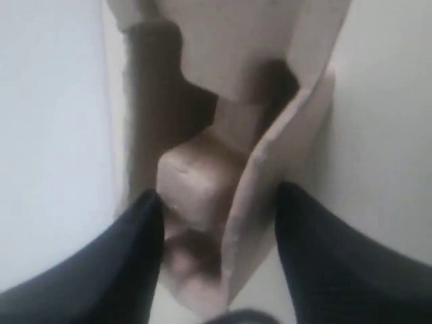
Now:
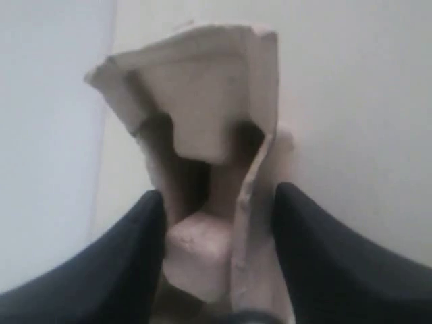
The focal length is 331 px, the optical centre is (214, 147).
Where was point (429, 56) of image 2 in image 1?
out of view
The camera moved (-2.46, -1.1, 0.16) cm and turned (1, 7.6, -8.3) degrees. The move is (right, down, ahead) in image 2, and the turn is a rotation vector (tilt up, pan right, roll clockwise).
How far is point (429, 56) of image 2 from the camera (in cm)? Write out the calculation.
Same point in image 1: out of view, so can't triangulate
Depth ≈ 10.4 cm
